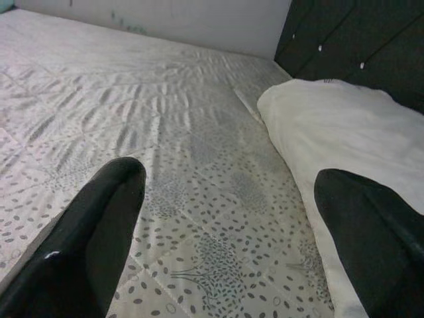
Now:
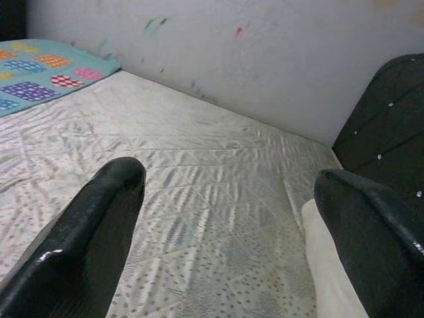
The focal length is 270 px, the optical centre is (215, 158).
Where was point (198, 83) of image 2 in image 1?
[119, 13]
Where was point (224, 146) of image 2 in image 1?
[164, 67]
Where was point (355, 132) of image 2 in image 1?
[293, 36]
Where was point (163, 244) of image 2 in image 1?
[114, 149]
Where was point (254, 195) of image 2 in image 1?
[206, 102]
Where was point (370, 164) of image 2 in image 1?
[312, 59]
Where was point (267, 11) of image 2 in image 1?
out of view
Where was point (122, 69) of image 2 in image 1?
[17, 6]
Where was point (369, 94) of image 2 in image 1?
out of view
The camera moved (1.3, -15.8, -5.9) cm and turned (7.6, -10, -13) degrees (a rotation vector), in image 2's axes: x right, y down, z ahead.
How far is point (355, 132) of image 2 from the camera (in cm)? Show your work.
In image 1: (293, 36)
Lens distortion: small
Without the rotation = (293, 36) rotated by (-7.6, 10, 13) degrees = (365, 95)
Disparity in y = 95 - 132 = -37 px
Pixels from centre = 95 - 158 = -63 px
Depth = (focal length * move down - pixels from centre * move ahead) / disparity = (270 * (-15.8) - (-63) * (-5.9)) / (-37) = (-4266 - 371.7) / (-37) = -4637.7 / (-37) = 125.3 cm
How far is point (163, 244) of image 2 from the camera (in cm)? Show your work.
In image 1: (114, 149)
Lens distortion: small
Without the rotation = (114, 149) rotated by (-7.6, 10, 13) degrees = (165, 168)
Disparity in y = 168 - 244 = -76 px
Pixels from centre = 168 - 158 = 10 px
Depth = (focal length * move down - pixels from centre * move ahead) / disparity = (270 * (-15.8) - 10 * (-5.9)) / (-76) = (-4266 - (-59)) / (-76) = -4207 / (-76) = 55.4 cm
